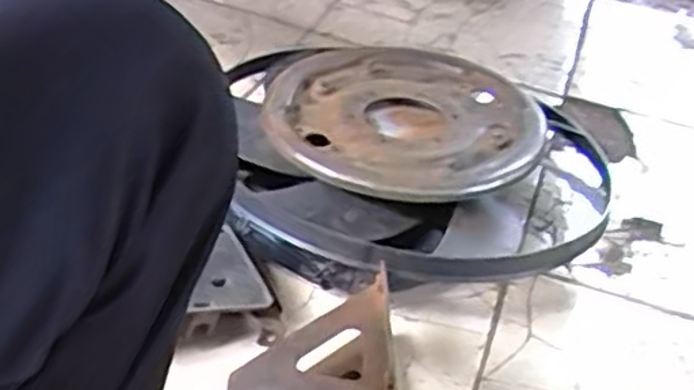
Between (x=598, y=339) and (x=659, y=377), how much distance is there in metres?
0.07

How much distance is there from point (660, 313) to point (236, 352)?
1.364 ft

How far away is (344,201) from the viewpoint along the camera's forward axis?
77.3 cm

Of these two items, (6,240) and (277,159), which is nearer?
(6,240)

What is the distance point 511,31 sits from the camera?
1.22 m

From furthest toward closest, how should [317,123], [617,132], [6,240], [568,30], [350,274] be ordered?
[568,30] → [617,132] → [317,123] → [350,274] → [6,240]

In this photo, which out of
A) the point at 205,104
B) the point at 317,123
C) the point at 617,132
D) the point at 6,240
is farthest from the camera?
the point at 617,132

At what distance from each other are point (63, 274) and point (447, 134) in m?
0.59

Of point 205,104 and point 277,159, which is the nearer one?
point 205,104

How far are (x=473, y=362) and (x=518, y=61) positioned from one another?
0.54 m

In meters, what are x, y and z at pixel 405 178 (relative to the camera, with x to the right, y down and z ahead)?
(0.054, -0.016, 0.762)

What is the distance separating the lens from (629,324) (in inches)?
31.81

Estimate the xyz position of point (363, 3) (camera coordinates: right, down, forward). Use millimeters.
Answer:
(26, -298, 1288)

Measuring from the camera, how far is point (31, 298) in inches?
11.95

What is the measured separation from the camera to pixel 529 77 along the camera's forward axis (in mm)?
1132

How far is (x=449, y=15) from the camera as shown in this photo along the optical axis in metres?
1.24

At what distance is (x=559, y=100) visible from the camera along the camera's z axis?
106.6 cm

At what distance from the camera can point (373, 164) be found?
31.16 inches

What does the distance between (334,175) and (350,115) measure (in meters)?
0.12

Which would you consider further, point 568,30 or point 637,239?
point 568,30

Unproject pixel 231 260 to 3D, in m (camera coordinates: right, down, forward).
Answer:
(-0.109, 0.062, 0.788)

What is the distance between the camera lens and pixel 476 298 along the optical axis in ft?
2.71

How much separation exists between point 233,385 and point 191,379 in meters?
0.07
